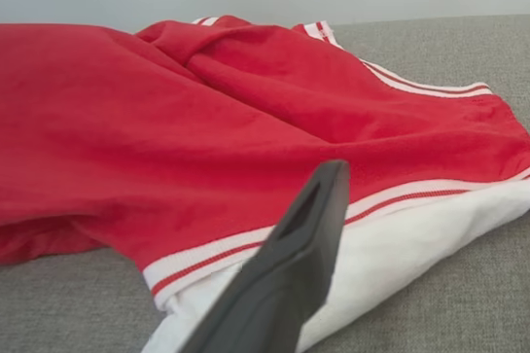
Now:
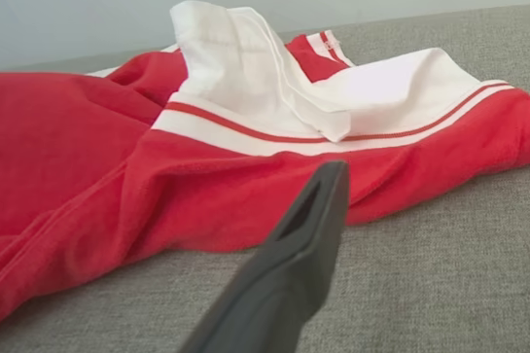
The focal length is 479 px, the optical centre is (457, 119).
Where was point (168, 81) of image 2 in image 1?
[182, 42]
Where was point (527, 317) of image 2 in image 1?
[479, 243]
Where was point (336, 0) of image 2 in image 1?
[334, 8]
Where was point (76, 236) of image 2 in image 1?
[100, 165]
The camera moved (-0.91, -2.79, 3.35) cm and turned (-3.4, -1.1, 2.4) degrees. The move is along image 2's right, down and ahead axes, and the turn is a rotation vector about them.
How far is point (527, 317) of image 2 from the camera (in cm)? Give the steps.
Same point in image 1: (479, 243)
Lens distortion: small
Corrected for the turn = (479, 243) rotated by (3.4, 1.1, -2.4) degrees = (492, 212)
Shift in y = 212 - 317 = -105 px
Pixels from centre = 212 - 119 = 93 px
Depth = (focal length * move down - pixels from centre * move ahead) / shift = (479 * (-2.79) - 93 * 3.35) / (-105) = (-1336.41 - 311.55) / (-105) = -1647.96 / (-105) = 15.7 cm
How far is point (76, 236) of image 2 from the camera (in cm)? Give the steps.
Same point in image 1: (100, 165)
Lens distortion: too large to triangulate
Depth by eye ~ 16.3 cm
